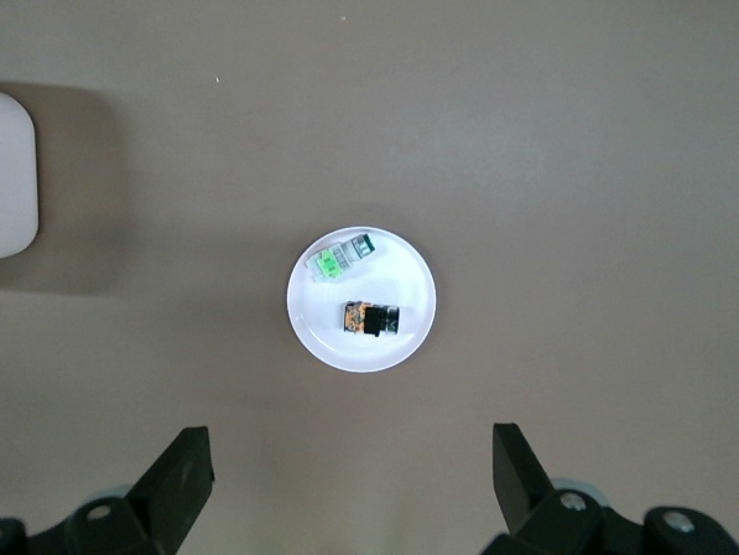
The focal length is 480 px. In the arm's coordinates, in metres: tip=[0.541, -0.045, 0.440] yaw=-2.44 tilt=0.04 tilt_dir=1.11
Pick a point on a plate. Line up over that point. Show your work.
Plate: at (393, 276)
Going straight down, the gripper lands at: (384, 261)
Error right in the image: about 0.010 m
Error up in the image: about -0.020 m
Image right, in the arm's axes = (cos(yaw), sin(yaw)) = (cos(-2.44), sin(-2.44)) = (-0.764, -0.645)
Image up, in the arm's axes = (-sin(yaw), cos(yaw)) = (0.645, -0.764)
Move = error right * image right + error up * image up = 0.010 * (-0.764, -0.645) + (-0.020) * (0.645, -0.764) = (-0.021, 0.009) m
New position = tip + move = (0.541, -0.045) + (-0.021, 0.009) = (0.520, -0.036) m
Length of the move = sqrt((-0.021)^2 + 0.009^2) = 0.023 m
Lined up already (within 0.02 m)? 0.023 >= 0.02, so no
